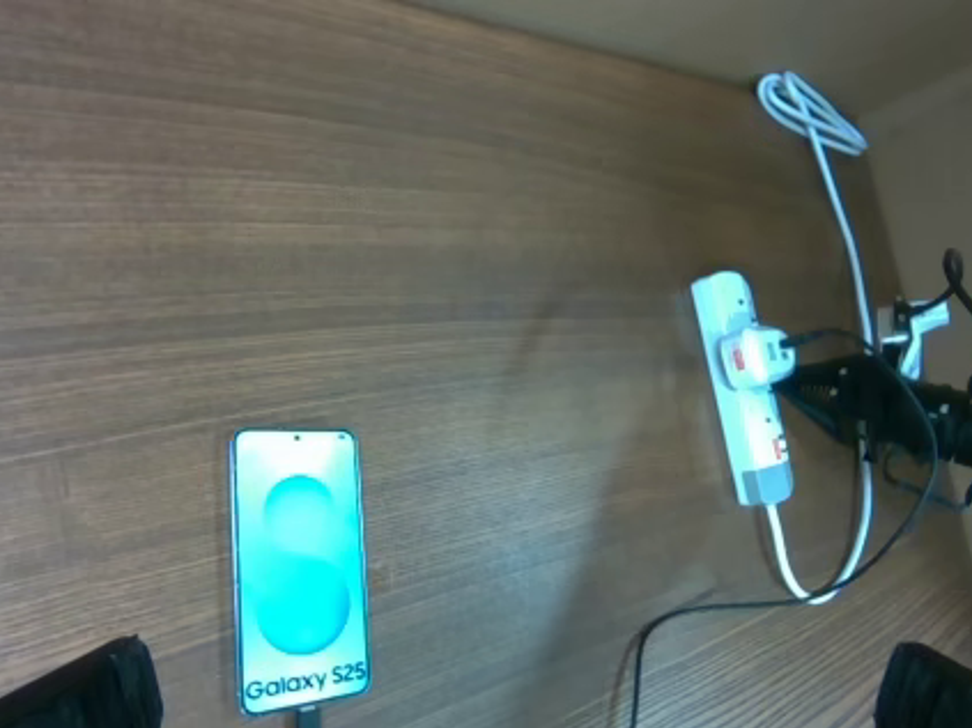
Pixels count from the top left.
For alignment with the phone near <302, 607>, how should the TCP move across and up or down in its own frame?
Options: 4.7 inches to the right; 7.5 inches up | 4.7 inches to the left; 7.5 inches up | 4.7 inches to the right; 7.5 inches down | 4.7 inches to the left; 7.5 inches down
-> 4.7 inches to the left; 7.5 inches down
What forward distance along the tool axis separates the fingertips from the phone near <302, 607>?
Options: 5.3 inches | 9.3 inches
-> 9.3 inches
